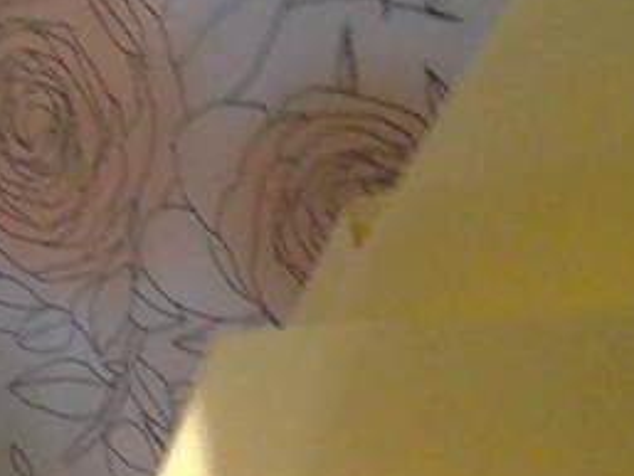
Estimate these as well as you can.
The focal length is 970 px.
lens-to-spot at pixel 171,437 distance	11 centimetres
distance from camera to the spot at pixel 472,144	8 centimetres
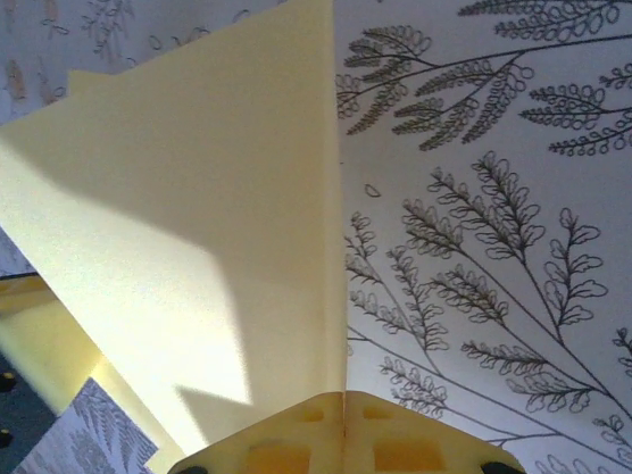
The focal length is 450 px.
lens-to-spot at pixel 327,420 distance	8 centimetres
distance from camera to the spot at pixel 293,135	10 centimetres
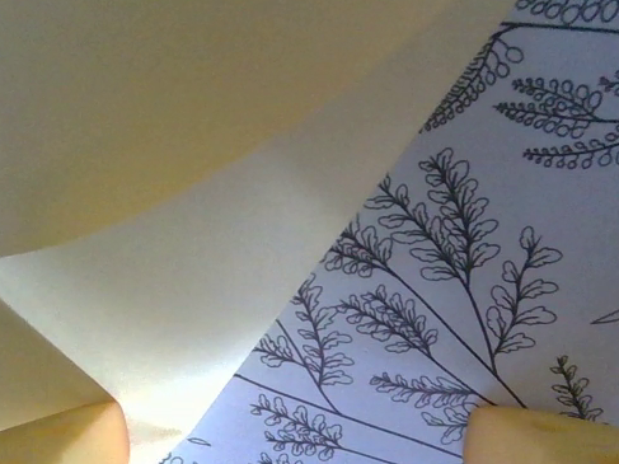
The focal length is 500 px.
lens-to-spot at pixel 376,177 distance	8 centimetres
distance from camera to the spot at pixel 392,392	9 centimetres
